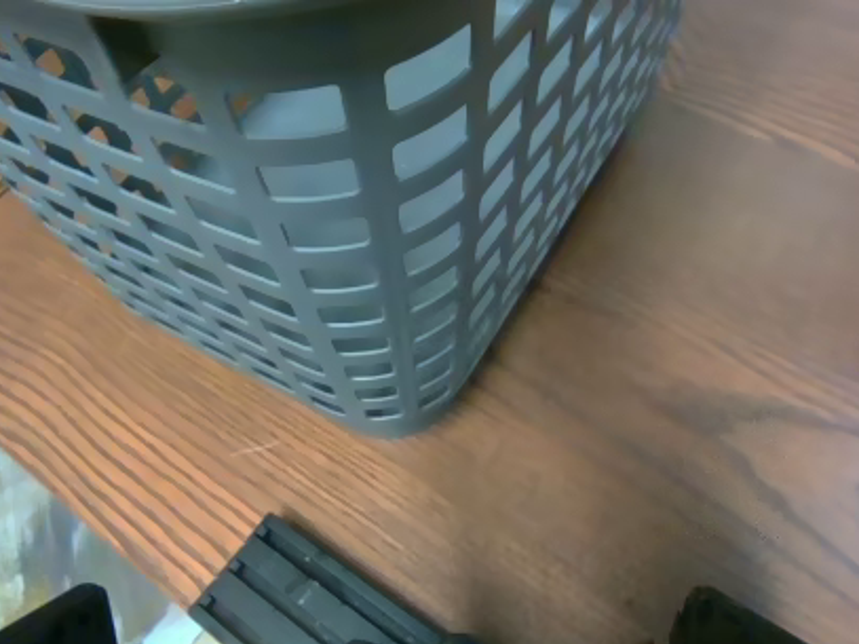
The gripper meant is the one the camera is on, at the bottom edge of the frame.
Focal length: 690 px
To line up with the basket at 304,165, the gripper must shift left.
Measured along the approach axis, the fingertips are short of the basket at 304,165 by 0.110m.
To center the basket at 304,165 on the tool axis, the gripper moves 0.020m left and 0.045m up.
